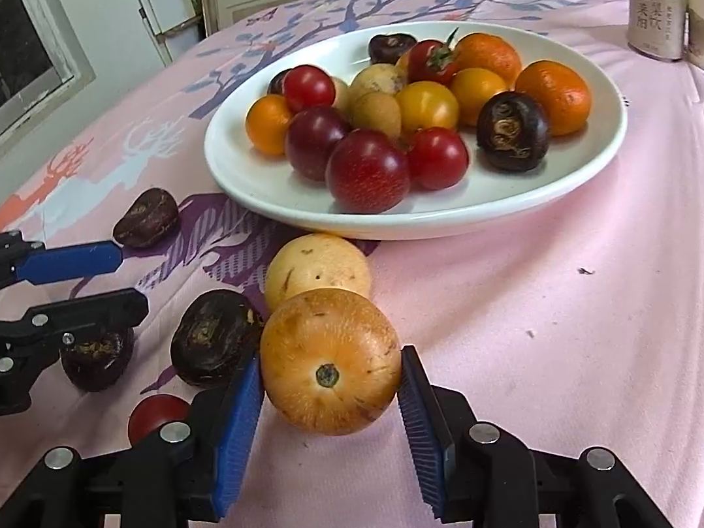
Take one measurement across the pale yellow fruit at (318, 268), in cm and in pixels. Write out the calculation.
Actual size ~ 3.9 cm
Opposite edges: (267, 276), (366, 261)
Apparent size = sqrt((366 - 267)**2 + (276 - 261)**2) = 100 px
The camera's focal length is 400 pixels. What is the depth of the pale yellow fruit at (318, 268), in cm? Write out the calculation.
Depth = focal length * actual size / apparent size = 400 * 3.9 / 100 = 15.6 cm
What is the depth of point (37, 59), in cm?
96.7
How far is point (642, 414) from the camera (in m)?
0.099
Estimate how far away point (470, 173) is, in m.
0.194
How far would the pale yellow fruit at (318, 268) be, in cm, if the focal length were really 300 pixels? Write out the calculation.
Depth = focal length * actual size / apparent size = 300 * 3.9 / 100 = 11.7 cm
